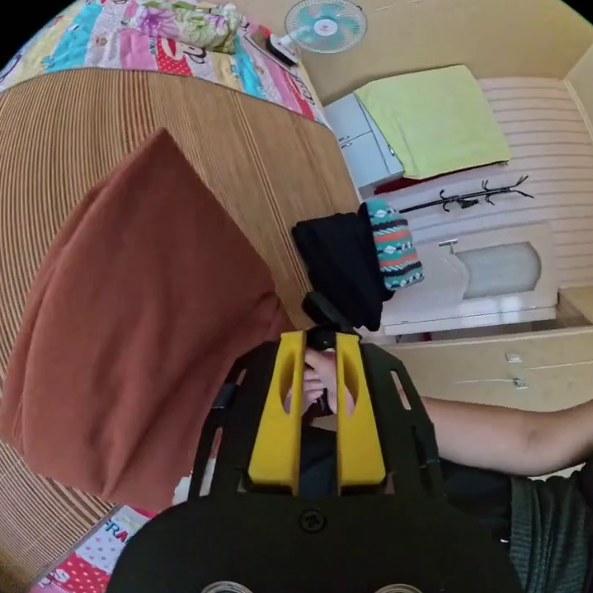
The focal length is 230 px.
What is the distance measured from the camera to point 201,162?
421 mm

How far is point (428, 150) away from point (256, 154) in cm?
151.0

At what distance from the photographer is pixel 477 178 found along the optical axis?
1.393 metres

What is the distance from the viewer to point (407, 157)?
4.690 ft

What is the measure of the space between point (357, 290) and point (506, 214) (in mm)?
1797

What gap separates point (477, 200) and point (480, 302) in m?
0.901

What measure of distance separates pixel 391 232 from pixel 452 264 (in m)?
1.446

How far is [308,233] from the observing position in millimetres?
621

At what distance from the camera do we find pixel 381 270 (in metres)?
0.769

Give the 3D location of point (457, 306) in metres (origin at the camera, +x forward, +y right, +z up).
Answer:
(1.814, 1.461, -0.038)

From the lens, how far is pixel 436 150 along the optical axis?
135.7cm

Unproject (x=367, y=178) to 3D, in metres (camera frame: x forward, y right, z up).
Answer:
(1.612, 0.503, 0.906)

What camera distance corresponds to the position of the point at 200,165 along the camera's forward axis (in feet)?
1.373

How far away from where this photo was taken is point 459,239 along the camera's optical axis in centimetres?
164.4

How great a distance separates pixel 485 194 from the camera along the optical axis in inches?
55.26

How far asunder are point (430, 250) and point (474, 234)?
1.368 feet

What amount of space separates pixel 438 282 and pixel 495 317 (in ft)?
2.143

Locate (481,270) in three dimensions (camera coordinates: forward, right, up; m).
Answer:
(1.627, 1.574, 0.301)
